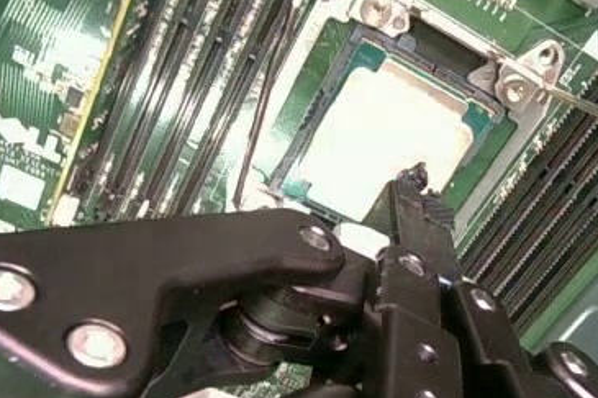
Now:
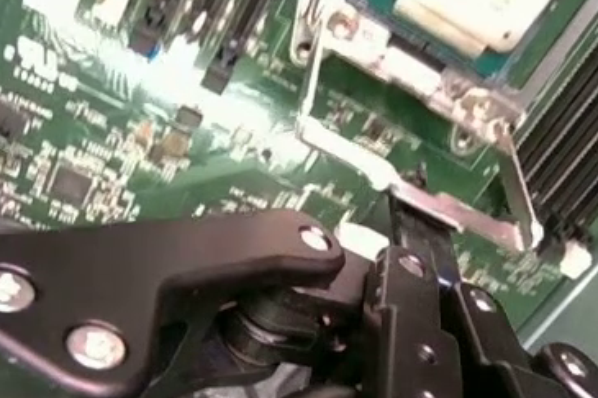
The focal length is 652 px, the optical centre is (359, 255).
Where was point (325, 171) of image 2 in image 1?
hidden
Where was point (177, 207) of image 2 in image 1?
hidden
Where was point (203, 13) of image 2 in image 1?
[146, 202]
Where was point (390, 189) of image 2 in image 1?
hidden
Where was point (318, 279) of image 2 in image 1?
on the gripper
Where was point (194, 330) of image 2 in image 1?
on the gripper
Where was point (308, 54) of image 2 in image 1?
hidden
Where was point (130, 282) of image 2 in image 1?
on the gripper
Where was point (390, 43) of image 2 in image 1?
hidden
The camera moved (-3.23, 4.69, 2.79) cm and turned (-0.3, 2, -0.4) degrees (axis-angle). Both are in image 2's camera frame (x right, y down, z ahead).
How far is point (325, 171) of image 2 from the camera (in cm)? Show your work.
In image 1: hidden, so can't triangulate
Depth by eye ≈ 20.6 cm
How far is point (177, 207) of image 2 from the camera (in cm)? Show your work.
In image 1: hidden, so can't triangulate
Depth by eye ≈ 21.0 cm
